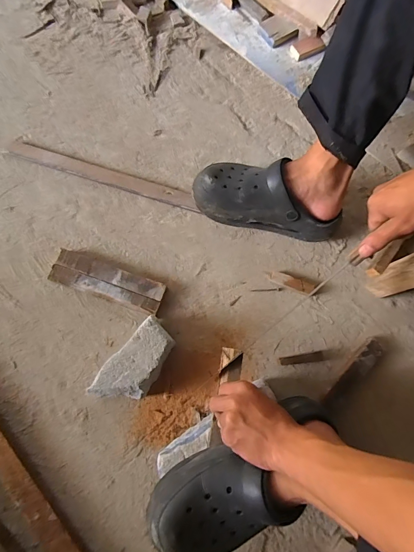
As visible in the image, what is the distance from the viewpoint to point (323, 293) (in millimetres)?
605

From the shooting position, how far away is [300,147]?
671 millimetres

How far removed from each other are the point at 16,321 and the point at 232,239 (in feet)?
1.381

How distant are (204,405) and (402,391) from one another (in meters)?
0.353

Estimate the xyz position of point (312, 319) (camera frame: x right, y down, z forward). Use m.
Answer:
(0.194, 0.080, 0.595)

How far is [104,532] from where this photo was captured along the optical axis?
51.4cm

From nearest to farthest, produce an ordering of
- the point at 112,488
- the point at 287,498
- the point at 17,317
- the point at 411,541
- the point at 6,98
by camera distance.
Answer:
the point at 411,541, the point at 287,498, the point at 112,488, the point at 17,317, the point at 6,98

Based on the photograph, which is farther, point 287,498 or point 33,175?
point 33,175

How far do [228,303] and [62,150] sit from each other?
0.453 meters

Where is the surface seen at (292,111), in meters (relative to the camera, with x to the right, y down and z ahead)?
(0.182, -0.348, 0.688)

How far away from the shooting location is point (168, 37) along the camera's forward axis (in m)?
0.718

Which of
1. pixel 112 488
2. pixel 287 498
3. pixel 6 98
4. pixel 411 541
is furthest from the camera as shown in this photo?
pixel 6 98

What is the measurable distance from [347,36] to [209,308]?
1.524 ft

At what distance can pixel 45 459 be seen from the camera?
0.535 metres

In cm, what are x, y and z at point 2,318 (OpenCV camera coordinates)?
(-36.6, 7.5, 58.2)

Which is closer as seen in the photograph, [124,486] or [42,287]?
[124,486]

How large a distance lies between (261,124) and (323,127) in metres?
0.210

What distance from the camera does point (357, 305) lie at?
0.604 metres

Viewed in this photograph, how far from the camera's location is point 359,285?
0.605 metres

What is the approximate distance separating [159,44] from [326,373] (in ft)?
2.508

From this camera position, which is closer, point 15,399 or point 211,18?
point 15,399

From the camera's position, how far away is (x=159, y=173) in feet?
2.130

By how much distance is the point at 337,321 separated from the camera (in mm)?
599
